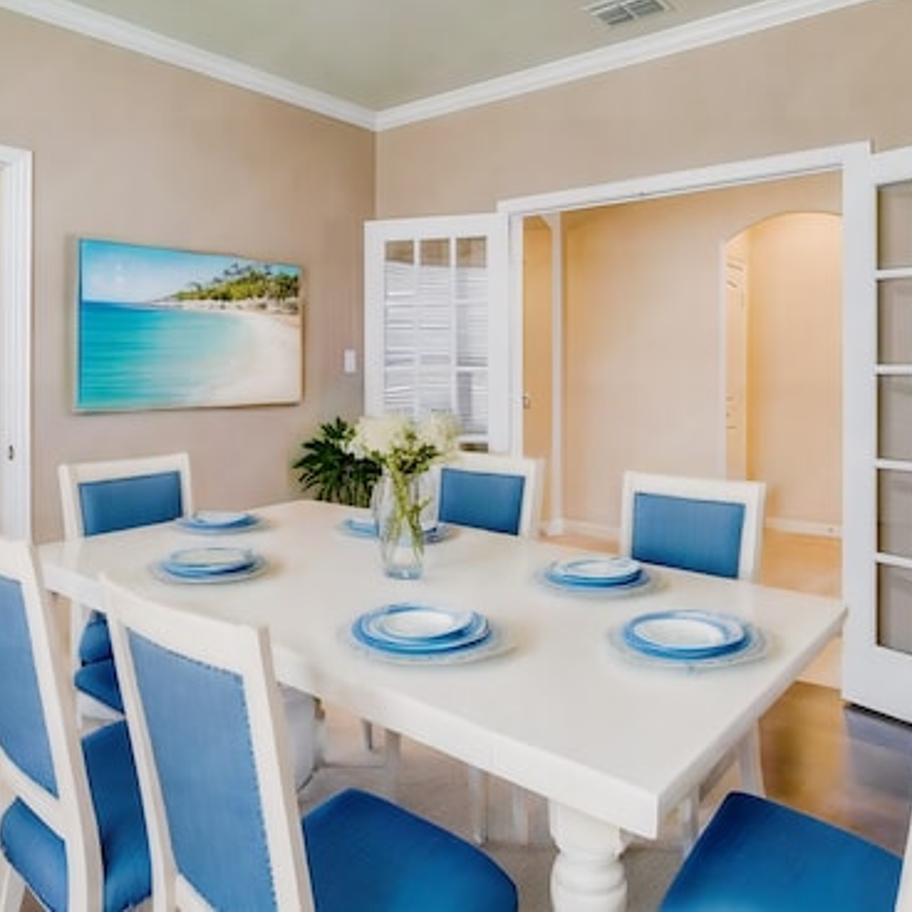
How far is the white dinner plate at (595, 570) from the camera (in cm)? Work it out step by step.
Edge pixels: (545, 572), (646, 572)
Actual span ≈ 22.9 cm
Span in the image = 646 - 545 = 101 px
Focal length ≈ 780 px
Depth = focal length × actual span / span in the image = 780 × 22.9 / 101 = 176.9 cm
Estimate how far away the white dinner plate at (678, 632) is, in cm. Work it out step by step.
Edge pixels: (620, 636), (752, 636)
Actual span ≈ 23.7 cm
Span in the image = 752 - 620 = 132 px
Depth = focal length × actual span / span in the image = 780 × 23.7 / 132 = 140.0 cm
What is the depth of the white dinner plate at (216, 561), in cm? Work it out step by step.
Edge pixels: (160, 566), (259, 559)
Actual span ≈ 23.6 cm
Span in the image = √((259 - 160)² + (566 - 559)²) = 99 px
Depth = focal length × actual span / span in the image = 780 × 23.6 / 99 = 185.9 cm
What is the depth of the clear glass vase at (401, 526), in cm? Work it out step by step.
Edge pixels: (390, 474), (401, 579)
Actual span ≈ 24.7 cm
Span in the image = √((401 - 390)² + (579 - 474)²) = 106 px
Depth = focal length × actual span / span in the image = 780 × 24.7 / 106 = 181.8 cm
